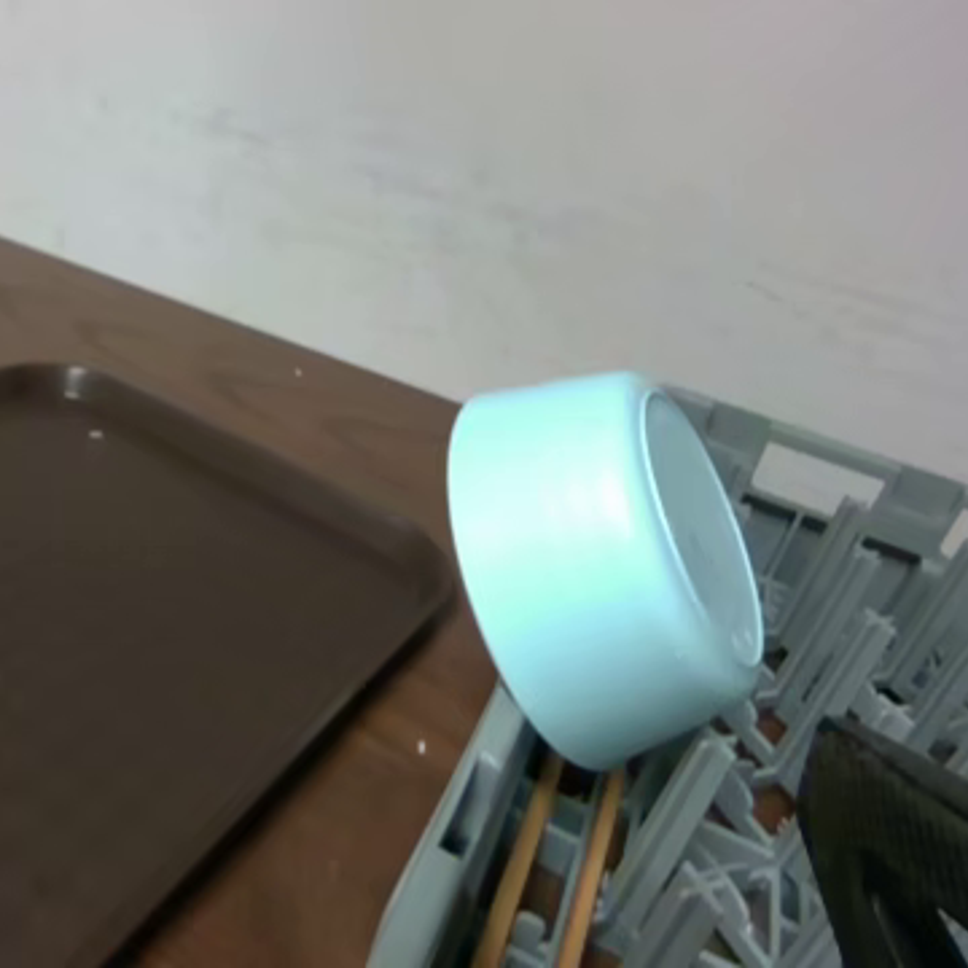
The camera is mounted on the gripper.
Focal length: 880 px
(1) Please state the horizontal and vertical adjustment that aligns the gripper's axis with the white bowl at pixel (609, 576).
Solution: It's 6.0 cm to the right and 3.8 cm down in the gripper's frame.
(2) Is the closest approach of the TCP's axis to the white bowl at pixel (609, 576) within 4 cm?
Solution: No.
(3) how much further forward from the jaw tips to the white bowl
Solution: Close to 11.2 cm.
